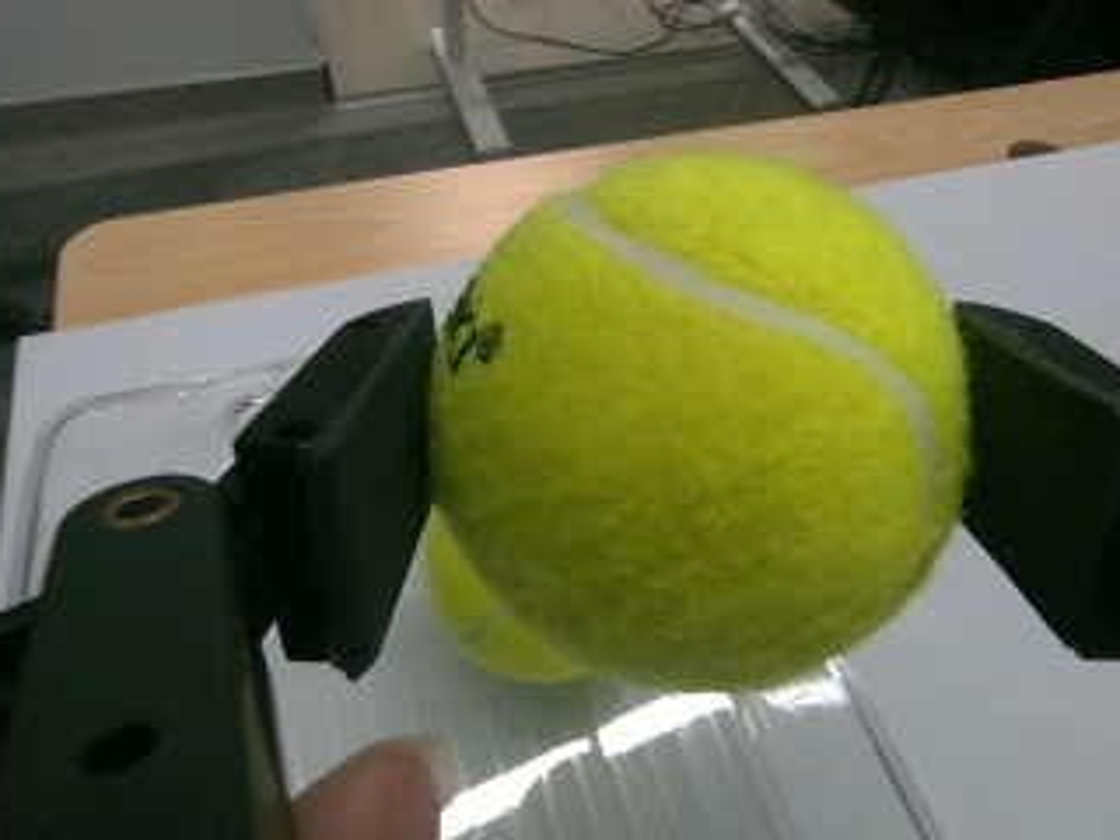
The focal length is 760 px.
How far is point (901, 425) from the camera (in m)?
0.084
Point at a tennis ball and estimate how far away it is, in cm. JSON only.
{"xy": [698, 425], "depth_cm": 8.0}
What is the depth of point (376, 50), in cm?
177.0
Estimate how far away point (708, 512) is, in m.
0.081
